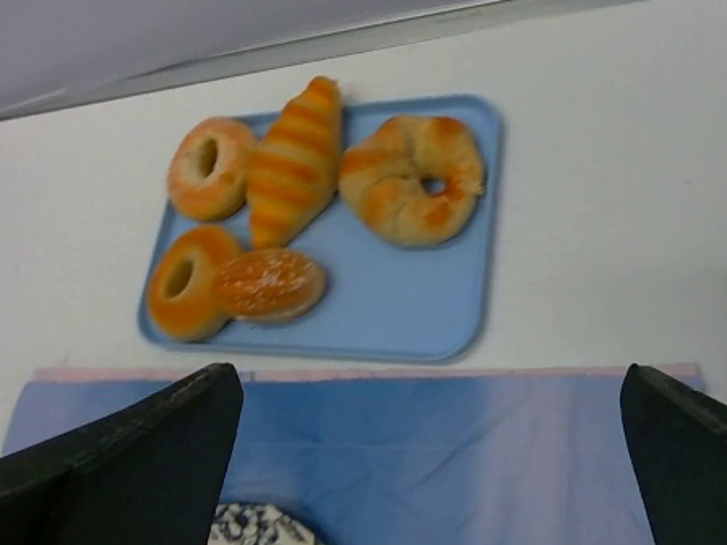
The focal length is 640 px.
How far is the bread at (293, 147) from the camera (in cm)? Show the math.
Physical span: about 11.7 cm
Edge pixels: (291, 238), (295, 97)
Span in pixels = sqrt((295 - 291)^2 + (238 - 97)^2) = 141 px
Distance from the camera = focal length * physical span / span in pixels = 640 * 11.7 / 141 = 53.1 cm
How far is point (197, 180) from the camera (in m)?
0.552
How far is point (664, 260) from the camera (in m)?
0.427
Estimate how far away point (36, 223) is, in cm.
65.0
